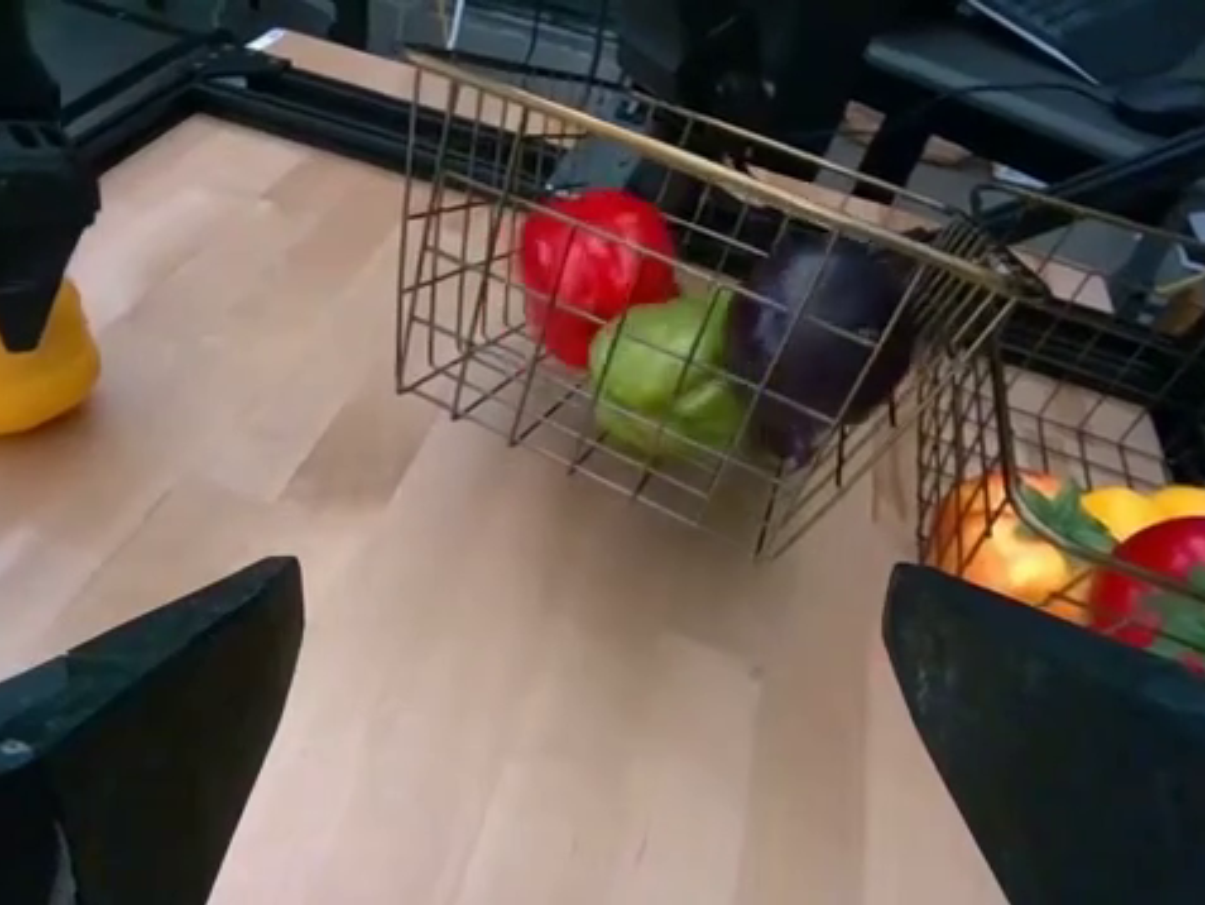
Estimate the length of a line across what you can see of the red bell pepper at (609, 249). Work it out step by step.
True size ≈ 7.1 cm
Endpoints: (529, 313), (658, 212)
Apparent size = √((658 - 529)² + (313 - 212)²) = 164 px
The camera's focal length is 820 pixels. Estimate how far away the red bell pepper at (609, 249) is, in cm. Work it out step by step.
Distance from the camera = focal length × true size / apparent size = 820 × 7.1 / 164 = 35.5 cm
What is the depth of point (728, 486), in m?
0.424
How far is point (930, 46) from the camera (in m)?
0.768
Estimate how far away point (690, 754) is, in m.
0.320
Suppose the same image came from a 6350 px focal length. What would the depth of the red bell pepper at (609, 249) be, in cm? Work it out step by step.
Distance from the camera = focal length × true size / apparent size = 6350 × 7.1 / 164 = 274.9 cm
